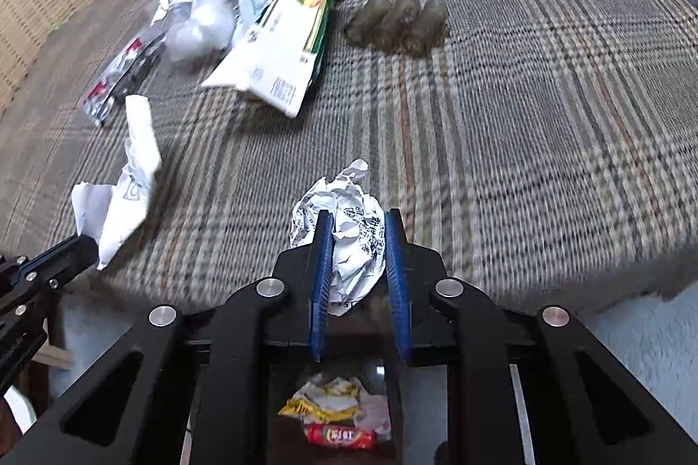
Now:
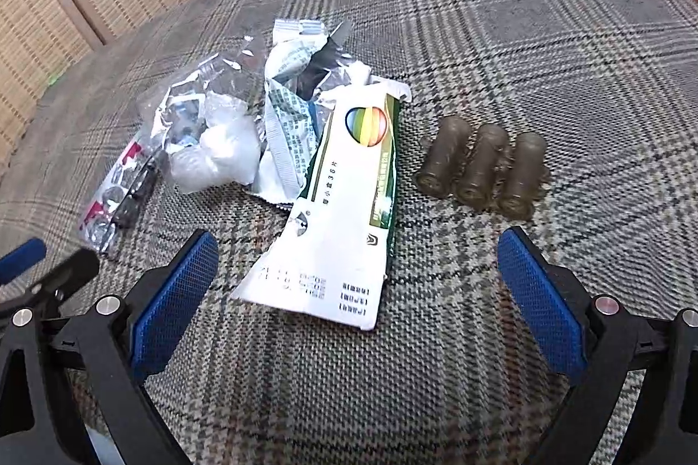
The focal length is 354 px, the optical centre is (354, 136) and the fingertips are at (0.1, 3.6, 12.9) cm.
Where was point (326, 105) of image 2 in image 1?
out of view
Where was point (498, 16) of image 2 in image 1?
out of view
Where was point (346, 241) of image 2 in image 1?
[283, 55]
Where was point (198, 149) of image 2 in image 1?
[188, 23]
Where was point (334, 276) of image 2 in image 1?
[270, 71]
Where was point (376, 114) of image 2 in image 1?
out of view
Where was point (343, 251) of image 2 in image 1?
[280, 59]
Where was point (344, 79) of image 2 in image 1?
out of view
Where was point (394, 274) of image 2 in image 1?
[321, 93]
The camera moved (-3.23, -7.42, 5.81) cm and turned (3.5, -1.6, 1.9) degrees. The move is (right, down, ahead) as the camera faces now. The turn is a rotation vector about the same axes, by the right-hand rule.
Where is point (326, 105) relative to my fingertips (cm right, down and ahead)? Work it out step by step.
Same point in image 1: out of view, so can't triangulate
Estimated depth ≈ 17.4 cm
Right of the camera = (x - centre x) * depth / focal length = (326 - 354) * 17.4 / 354 = -1.4 cm
Down from the camera = (y - centre y) * depth / focal length = (105 - 136) * 17.4 / 354 = -1.5 cm
From the fingertips = (right, down, depth) - fingertips = (-1.4, -1.5, 17.4) - (0.1, 3.6, 12.9) = (-1.5, -5.1, 4.5) cm
Would closing now pinch that exact spot? no
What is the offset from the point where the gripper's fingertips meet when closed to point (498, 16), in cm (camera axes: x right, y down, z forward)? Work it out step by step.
Same point in image 1: out of view, so can't triangulate
Estimated depth ≈ 24.7 cm
Right of the camera ≈ 11.1 cm
Down from the camera ≈ -9.3 cm
From the fingertips = (right, down, depth) - fingertips = (11.1, -9.3, 24.7) - (0.1, 3.6, 12.9) = (11.0, -12.9, 11.8) cm
Would closing now pinch that exact spot? no
